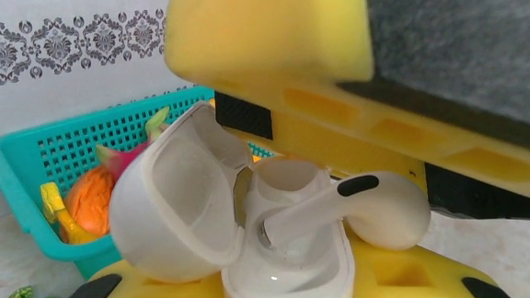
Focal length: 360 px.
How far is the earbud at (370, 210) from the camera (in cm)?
7.0
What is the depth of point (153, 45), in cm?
55.7
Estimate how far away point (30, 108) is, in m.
0.447
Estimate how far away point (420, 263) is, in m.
0.066
